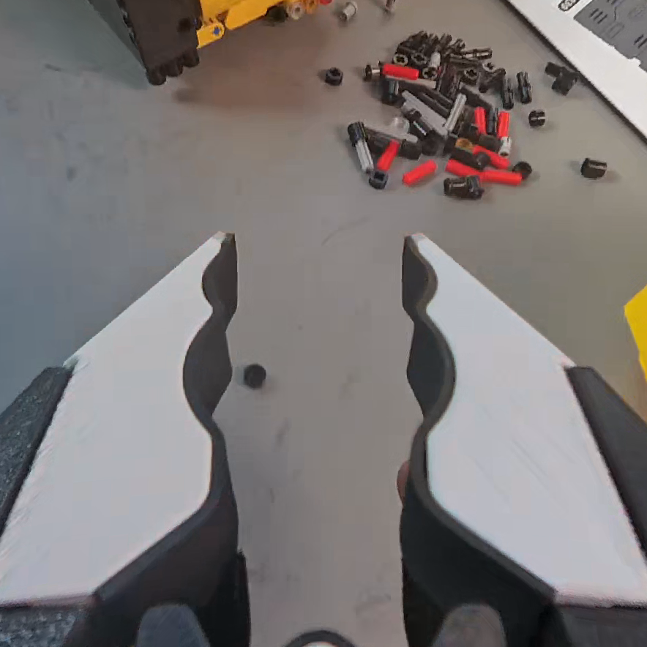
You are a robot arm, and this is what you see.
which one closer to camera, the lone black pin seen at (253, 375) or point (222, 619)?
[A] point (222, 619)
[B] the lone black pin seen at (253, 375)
A

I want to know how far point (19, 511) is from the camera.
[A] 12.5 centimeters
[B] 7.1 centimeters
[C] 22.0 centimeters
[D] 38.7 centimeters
B

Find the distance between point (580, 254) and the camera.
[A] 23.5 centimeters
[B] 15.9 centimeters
A

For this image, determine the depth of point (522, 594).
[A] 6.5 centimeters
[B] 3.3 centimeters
A

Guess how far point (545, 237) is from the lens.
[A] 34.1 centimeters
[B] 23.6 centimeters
B

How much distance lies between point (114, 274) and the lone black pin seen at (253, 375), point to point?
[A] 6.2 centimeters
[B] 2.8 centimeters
A

